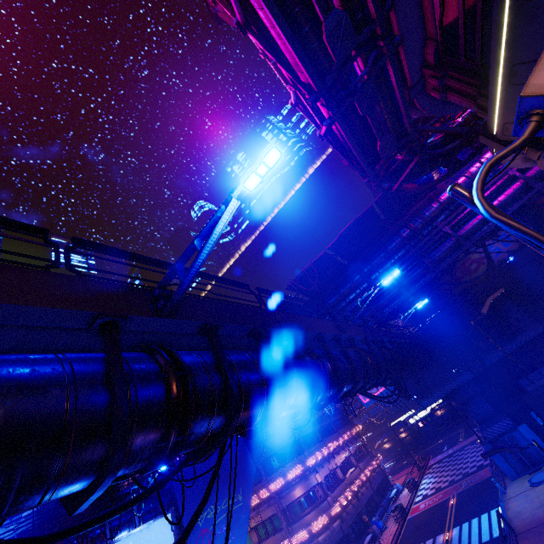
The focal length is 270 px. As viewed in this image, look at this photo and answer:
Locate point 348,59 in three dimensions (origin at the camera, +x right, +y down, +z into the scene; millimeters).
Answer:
(2290, -6409, 8188)

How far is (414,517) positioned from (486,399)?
14623 millimetres

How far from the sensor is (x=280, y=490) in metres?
29.8

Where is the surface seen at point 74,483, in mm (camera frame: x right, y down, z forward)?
(-2285, 2442, 3145)

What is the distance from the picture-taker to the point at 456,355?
26.4 metres

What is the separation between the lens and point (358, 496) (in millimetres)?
32594

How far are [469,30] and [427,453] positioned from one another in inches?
2456

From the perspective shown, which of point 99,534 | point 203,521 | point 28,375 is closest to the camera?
point 28,375

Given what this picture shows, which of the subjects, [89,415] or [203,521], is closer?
[89,415]

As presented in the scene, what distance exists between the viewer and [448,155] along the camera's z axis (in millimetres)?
14539

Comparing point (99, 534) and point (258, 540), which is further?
point (258, 540)

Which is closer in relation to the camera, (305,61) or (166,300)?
(166,300)

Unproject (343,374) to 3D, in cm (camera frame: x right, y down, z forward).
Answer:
(232, 331, 878)

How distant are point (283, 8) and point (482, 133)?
21.7 feet

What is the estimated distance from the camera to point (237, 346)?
23.1 feet

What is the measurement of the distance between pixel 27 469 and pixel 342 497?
37085mm

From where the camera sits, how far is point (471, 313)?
27.1 metres

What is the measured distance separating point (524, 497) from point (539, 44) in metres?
28.3

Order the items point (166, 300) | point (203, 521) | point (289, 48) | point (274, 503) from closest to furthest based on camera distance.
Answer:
1. point (166, 300)
2. point (289, 48)
3. point (203, 521)
4. point (274, 503)

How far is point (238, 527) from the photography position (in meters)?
18.1

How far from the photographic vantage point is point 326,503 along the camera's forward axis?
2892 cm

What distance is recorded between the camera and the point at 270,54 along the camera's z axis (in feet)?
25.2

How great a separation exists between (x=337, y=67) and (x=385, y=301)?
16.7 meters
